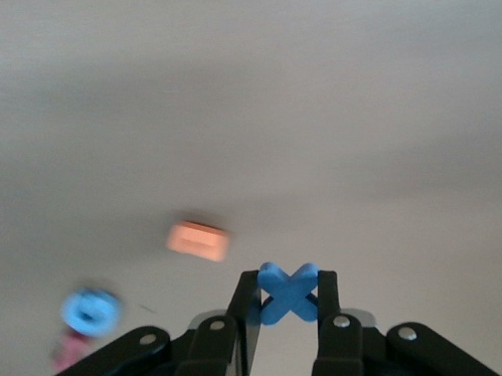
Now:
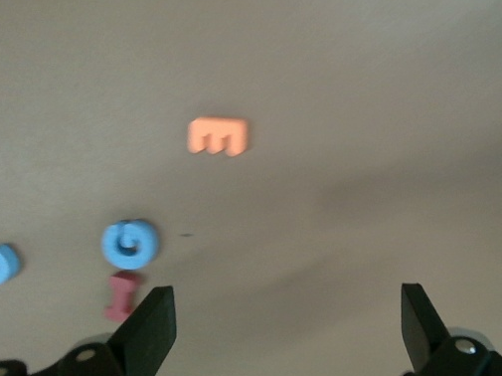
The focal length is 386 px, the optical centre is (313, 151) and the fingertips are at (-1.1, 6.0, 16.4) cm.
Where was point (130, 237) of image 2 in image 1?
[93, 306]
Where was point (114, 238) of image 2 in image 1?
[76, 305]
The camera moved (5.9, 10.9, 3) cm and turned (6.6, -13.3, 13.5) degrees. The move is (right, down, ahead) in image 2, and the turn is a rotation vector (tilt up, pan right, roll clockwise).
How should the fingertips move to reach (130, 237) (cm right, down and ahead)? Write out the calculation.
Same point in image 1: (93, 306)
Lens distortion: small
Corrected for the turn = (93, 306) rotated by (-6.6, 13.3, -13.5) degrees = (234, 380)
Shift in y = 380 - 237 = 143 px
Pixels from centre = 380 - 151 = 229 px
Depth = (focal length * move down - pixels from centre * move ahead) / shift = (386 * 10.9 - 229 * 3) / 143 = (4207.4 - 687) / 143 = 3520.4 / 143 = 24.6 cm
Right of the camera = (x - centre x) * depth / focal length = (130 - 313) * 24.6 / 386 = -11.7 cm
Down from the camera = (y - centre y) * depth / focal length = (237 - 151) * 24.6 / 386 = 5.5 cm
Offset = (right, down, depth) - fingertips = (-11.7, 5.5, 24.6) - (-1.1, 6.0, 16.4) = (-10.6, -0.5, 8.2) cm
Between the fingers? no
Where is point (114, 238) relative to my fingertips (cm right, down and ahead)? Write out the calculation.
Same point in image 1: (76, 305)
Lens distortion: small
Corrected for the turn = (76, 305) rotated by (-6.6, 13.3, -13.5) degrees = (219, 381)
Shift in y = 381 - 238 = 143 px
Pixels from centre = 381 - 151 = 230 px
Depth = (focal length * move down - pixels from centre * move ahead) / shift = (386 * 10.9 - 230 * 3) / 143 = (4207.4 - 690) / 143 = 3517.4 / 143 = 24.6 cm
Right of the camera = (x - centre x) * depth / focal length = (114 - 313) * 24.6 / 386 = -12.7 cm
Down from the camera = (y - centre y) * depth / focal length = (238 - 151) * 24.6 / 386 = 5.5 cm
Offset = (right, down, depth) - fingertips = (-12.7, 5.5, 24.6) - (-1.1, 6.0, 16.4) = (-11.6, -0.5, 8.2) cm
Between the fingers? no
